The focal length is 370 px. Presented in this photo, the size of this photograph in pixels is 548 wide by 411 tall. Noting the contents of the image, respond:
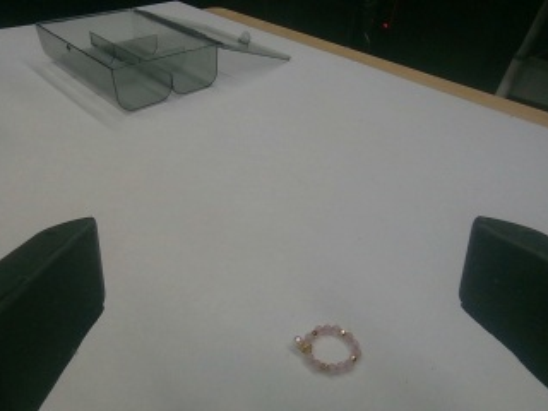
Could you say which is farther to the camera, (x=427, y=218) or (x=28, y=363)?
(x=427, y=218)

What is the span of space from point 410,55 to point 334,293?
2.050 meters

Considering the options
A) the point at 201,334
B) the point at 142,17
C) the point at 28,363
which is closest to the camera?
the point at 28,363

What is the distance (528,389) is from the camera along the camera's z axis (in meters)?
0.185

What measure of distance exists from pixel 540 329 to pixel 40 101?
1.383 feet

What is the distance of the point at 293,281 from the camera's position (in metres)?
0.217

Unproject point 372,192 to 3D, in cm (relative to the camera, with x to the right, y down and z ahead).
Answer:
(7.4, -1.0, 29.1)

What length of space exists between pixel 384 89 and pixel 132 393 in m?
0.407

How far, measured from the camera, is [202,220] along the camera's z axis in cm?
24.8

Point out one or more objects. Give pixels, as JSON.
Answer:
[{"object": "ring", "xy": [326, 350]}, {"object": "box", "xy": [136, 55]}]

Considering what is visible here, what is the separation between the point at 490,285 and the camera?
0.275ft

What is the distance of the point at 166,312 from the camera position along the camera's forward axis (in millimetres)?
191

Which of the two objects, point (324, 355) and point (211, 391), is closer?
point (211, 391)

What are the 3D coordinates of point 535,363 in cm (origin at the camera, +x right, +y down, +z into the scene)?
(5.0, 3.0, 7.6)

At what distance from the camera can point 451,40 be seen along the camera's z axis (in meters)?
1.797

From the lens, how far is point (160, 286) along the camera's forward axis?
20.3 cm

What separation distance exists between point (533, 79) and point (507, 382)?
1.685 m

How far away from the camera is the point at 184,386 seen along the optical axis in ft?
0.536
